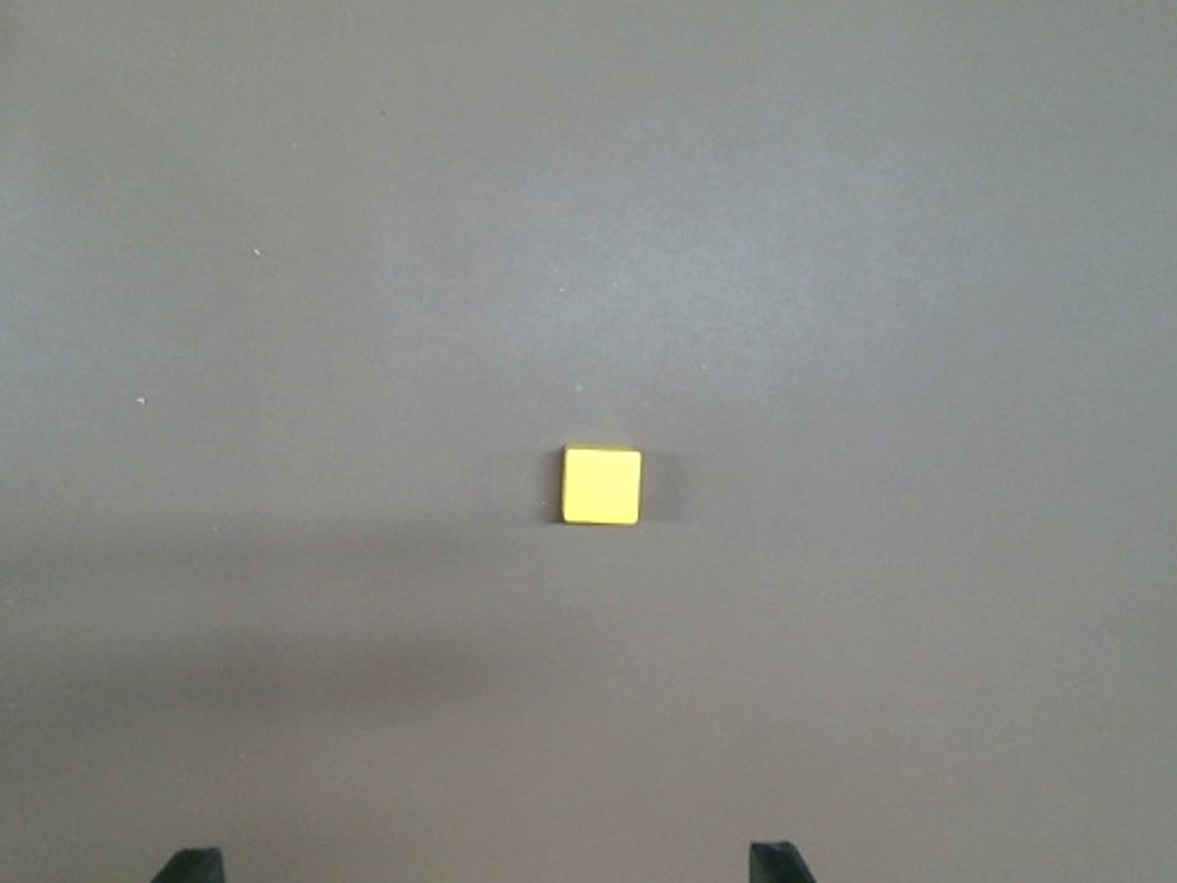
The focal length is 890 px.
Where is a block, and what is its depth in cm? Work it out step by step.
Position in the image: (602, 485)
Edge pixels: (557, 483), (644, 487)
Size in pixels = √((644 - 557)² + (487 - 483)²) = 87 px
True size ≈ 6.0 cm
Distance = focal length · true size / size in pixels = 890 · 6.0 / 87 = 61.4 cm
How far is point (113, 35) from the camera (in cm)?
59.7
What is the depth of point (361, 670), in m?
0.673
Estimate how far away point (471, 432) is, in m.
0.644
